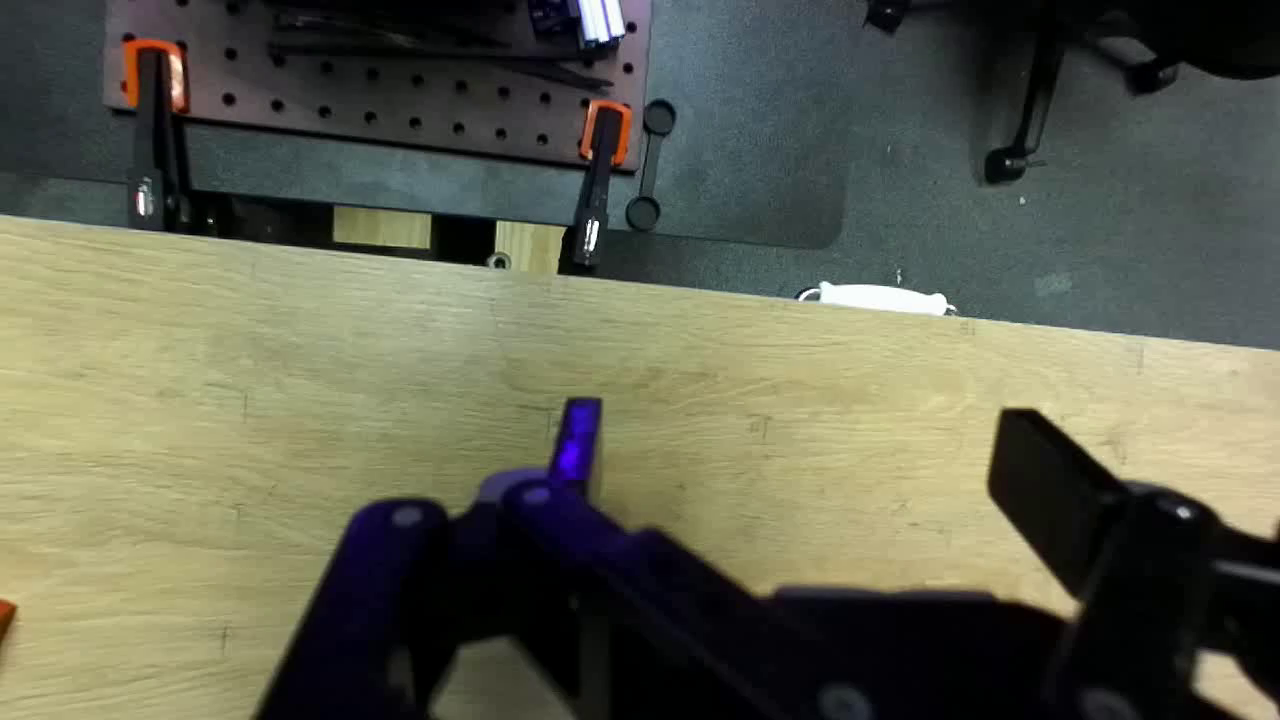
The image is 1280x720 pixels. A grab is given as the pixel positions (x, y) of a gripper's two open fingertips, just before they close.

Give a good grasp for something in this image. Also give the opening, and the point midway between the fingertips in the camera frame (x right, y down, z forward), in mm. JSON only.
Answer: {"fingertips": [[569, 179], [622, 189]], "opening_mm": 35, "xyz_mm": [-31, -112, 463]}

